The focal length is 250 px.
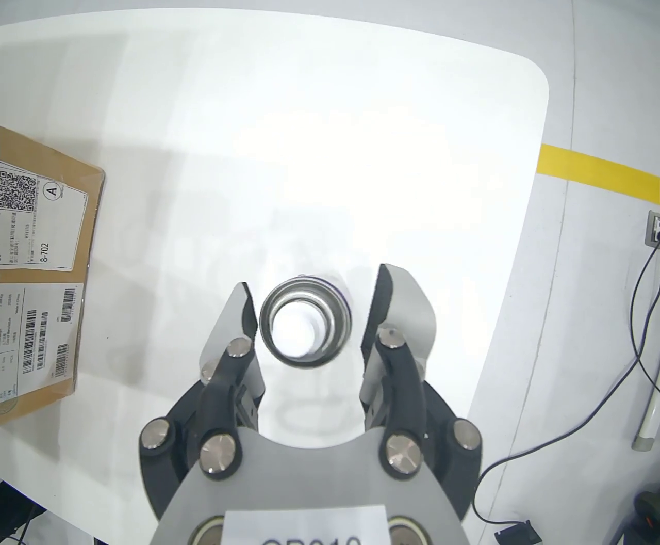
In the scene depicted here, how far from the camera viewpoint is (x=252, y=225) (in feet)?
0.73

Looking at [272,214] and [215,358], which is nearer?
[215,358]

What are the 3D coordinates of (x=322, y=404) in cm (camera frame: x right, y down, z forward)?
(0.0, 11.3, 22.0)

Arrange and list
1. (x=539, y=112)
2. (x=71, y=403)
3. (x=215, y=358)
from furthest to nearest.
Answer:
(x=71, y=403)
(x=539, y=112)
(x=215, y=358)

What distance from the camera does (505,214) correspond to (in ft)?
0.65

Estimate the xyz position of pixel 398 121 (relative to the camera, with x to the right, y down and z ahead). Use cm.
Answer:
(6.6, -13.2, 20.4)

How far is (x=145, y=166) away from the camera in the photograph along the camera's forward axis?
23.1 cm

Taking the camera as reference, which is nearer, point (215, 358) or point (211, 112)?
point (215, 358)

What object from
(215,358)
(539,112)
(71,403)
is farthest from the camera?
(71,403)

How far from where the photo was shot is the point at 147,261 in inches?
9.24

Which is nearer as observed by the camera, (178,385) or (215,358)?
(215,358)

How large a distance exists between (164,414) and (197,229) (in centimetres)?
18.1

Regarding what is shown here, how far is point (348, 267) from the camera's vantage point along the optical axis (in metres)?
0.21

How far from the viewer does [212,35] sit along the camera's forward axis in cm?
21.9

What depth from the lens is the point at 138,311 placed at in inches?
9.36

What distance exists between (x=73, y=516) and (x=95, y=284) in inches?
11.02

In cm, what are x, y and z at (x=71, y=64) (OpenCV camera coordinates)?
(-27.9, -23.8, 23.7)

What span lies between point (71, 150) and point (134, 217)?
112 mm

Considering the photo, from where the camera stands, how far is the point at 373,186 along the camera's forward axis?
0.21 metres

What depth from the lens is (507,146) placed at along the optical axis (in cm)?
19.5

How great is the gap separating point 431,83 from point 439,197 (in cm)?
10.2

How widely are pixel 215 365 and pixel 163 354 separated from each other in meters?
0.19

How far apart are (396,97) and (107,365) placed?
0.37m
